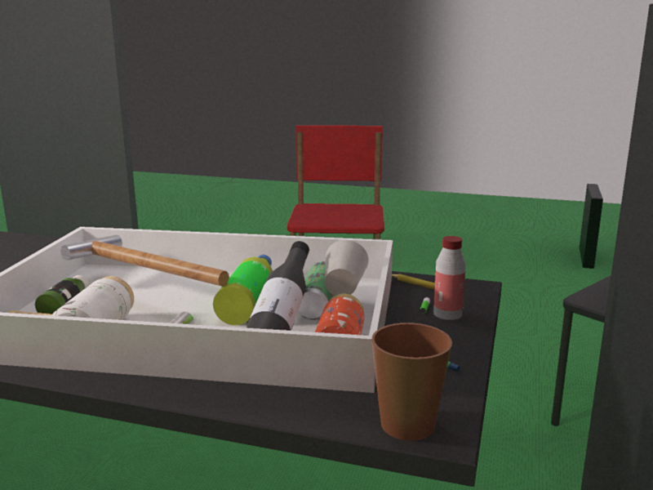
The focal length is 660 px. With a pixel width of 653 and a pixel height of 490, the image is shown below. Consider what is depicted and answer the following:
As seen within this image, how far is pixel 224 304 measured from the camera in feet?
3.318

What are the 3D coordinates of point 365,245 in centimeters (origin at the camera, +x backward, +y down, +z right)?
(-119.1, 0.1, 7.0)

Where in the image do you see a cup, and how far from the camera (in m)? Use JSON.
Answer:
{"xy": [410, 377], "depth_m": 0.704}

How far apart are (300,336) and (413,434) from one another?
185 millimetres

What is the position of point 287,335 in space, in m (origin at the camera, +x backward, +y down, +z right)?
(-0.830, 0.113, -0.049)

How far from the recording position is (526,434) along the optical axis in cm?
222.7

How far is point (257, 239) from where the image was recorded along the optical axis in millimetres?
1219

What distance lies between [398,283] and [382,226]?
69.18 inches

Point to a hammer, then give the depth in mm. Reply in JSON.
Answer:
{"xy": [143, 260], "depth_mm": 1087}

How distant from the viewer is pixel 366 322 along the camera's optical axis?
1030mm

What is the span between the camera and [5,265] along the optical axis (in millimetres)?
1292

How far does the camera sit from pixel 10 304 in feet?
3.451

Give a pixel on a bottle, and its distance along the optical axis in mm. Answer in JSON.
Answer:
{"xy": [450, 279], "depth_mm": 1024}

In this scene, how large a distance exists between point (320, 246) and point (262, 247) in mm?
109

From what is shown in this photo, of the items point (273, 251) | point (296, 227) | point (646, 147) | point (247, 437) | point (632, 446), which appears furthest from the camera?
point (296, 227)

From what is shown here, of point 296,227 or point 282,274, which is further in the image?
point 296,227

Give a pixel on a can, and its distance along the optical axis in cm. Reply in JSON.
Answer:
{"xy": [315, 292], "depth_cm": 102.0}

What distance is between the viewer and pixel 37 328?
2.895 feet

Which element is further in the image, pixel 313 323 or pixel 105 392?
pixel 313 323

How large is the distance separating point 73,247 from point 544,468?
160.0 centimetres

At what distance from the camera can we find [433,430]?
0.757 m
